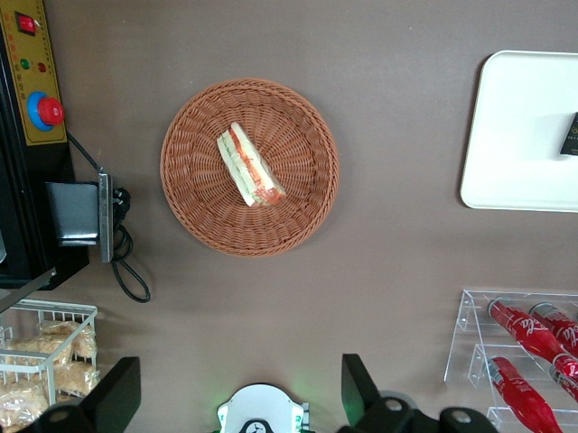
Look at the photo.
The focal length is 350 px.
### What's nearer the camera in this picture, pixel (275, 375) or pixel (521, 414)?
Pixel (521, 414).

### How much distance separates the camera from pixel (449, 69)? No need to be exact.
582 mm.

### Can you tell how far pixel (154, 128) is from the camera? No need to be exact.
610 mm.

